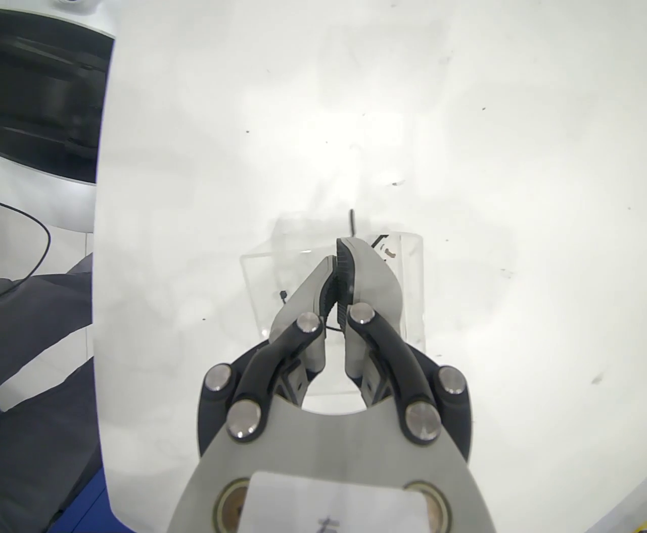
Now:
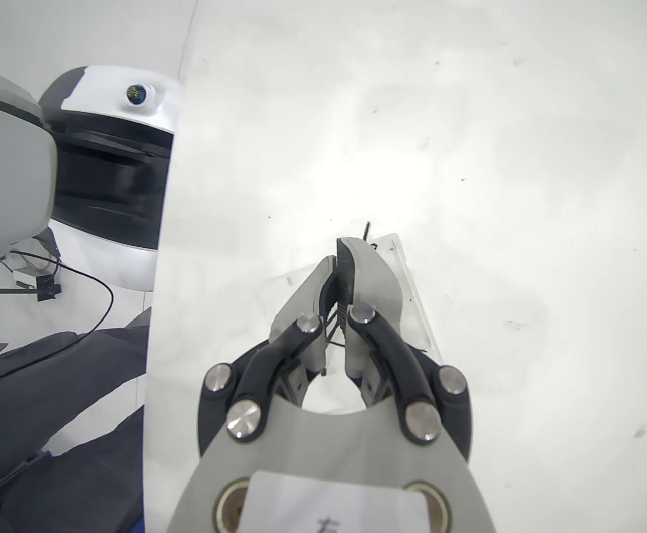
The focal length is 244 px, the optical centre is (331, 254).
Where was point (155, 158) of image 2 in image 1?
[92, 71]
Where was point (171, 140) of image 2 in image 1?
[110, 48]
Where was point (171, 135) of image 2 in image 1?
[110, 41]
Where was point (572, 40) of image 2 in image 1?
out of view
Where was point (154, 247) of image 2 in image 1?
[94, 182]
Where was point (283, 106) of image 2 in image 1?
out of view
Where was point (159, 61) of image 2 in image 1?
out of view
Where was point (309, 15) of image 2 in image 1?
out of view
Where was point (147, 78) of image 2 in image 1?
out of view
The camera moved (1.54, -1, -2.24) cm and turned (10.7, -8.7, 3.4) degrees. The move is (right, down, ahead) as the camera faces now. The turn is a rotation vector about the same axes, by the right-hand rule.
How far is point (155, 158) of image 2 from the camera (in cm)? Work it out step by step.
In image 1: (92, 71)
Lens distortion: too large to triangulate
Estimated depth: about 64.2 cm
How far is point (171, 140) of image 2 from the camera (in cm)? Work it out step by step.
In image 1: (110, 48)
Lens distortion: too large to triangulate
Estimated depth: about 58.1 cm
